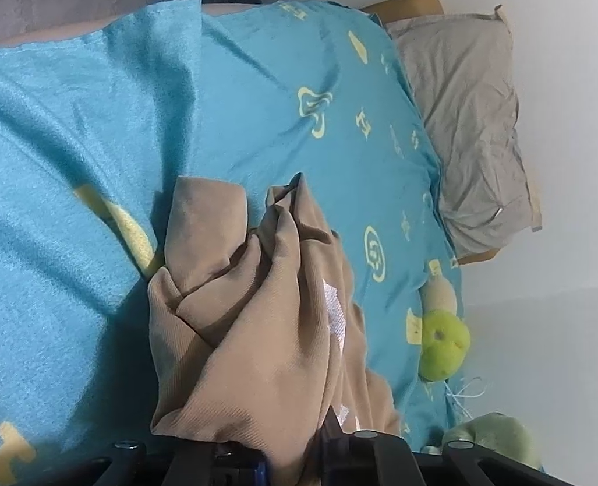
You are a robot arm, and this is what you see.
<question>Where along the depth axis is the grey pillow, counting from the camera (metres)?</question>
<answer>approx. 1.070 m</answer>
<question>Estimate the distance from the camera to the spot at x=66, y=372. Use metres.</question>
<answer>approx. 0.150 m</answer>
<question>Is a green plush toy visible? (yes/no)</question>
<answer>yes</answer>
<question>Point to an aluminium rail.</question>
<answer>not visible</answer>
<question>Camera distance of the spot at x=244, y=480 (metres)?</question>
<answer>approx. 0.087 m</answer>
